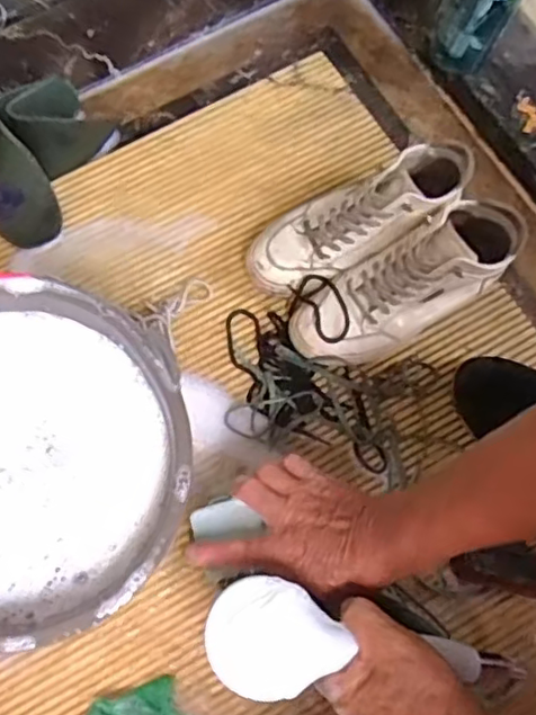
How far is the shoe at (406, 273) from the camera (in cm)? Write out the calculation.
Opposite edges: (301, 354), (515, 212)
Physical span parallel to the image plane ~ 26.2 cm
Span in pixels = sqrt((515 - 301)**2 + (354 - 212)**2) = 257 px
Focal length ~ 670 px
Depth = focal length * physical span / span in pixels = 670 * 26.2 / 257 = 68.3 cm
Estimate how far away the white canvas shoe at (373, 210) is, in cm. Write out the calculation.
Opposite edges: (251, 276), (473, 157)
Physical span parallel to the image plane ~ 26.8 cm
Span in pixels = sqrt((473 - 251)**2 + (276 - 157)**2) = 252 px
Depth = focal length * physical span / span in pixels = 670 * 26.8 / 252 = 71.3 cm
